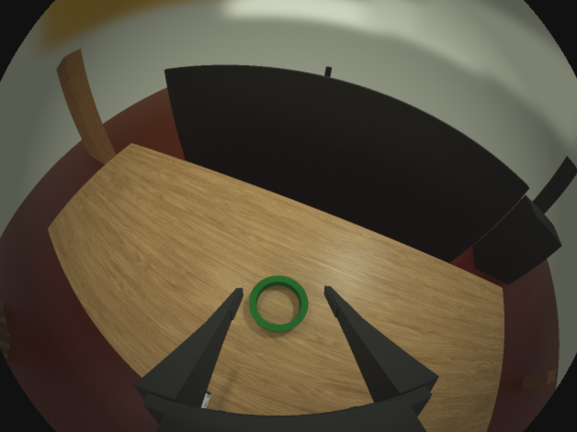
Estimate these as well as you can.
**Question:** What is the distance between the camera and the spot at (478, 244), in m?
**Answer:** 1.237 metres

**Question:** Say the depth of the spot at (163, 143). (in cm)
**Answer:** 186.8 centimetres

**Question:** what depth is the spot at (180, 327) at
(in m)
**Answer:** 0.278 metres

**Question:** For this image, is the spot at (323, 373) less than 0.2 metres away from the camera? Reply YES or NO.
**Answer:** NO

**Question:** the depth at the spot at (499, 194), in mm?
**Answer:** 404 millimetres

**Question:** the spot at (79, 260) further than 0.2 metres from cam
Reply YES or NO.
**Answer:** YES

